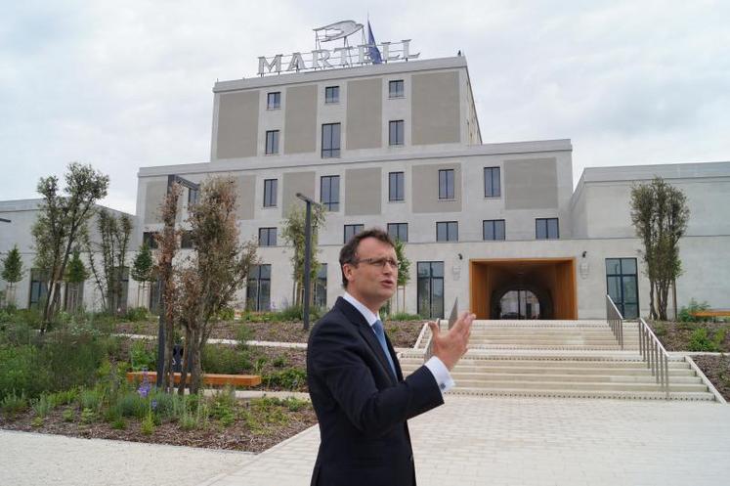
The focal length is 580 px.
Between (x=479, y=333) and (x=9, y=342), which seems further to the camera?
(x=479, y=333)

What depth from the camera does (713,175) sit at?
30625mm

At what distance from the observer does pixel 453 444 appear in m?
6.96

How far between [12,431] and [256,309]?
84.5 ft

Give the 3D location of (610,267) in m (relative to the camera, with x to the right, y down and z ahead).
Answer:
(11.86, 1.18, 28.23)

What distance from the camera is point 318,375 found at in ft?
7.17

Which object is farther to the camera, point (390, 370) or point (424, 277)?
point (424, 277)

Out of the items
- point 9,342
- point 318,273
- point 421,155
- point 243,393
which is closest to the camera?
point 243,393

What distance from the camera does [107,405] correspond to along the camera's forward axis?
8.42m

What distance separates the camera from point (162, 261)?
31.0 ft

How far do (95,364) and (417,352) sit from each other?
759cm

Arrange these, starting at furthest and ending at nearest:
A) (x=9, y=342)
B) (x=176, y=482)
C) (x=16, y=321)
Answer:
1. (x=16, y=321)
2. (x=9, y=342)
3. (x=176, y=482)

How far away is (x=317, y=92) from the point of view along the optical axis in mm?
41312

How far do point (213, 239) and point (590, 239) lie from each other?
23.4 meters

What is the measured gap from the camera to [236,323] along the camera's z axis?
68.0 feet

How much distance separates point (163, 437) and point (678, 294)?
2633 centimetres

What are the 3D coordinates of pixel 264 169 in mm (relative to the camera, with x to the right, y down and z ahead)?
(-6796, -4949, 39438)

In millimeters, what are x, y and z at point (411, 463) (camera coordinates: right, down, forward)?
(182, 855, 2262)

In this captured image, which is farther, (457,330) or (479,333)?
(479,333)

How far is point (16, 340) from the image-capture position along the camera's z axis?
43.9 ft

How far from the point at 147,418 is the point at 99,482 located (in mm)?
2257

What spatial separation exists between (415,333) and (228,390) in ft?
30.4

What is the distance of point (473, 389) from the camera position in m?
12.5
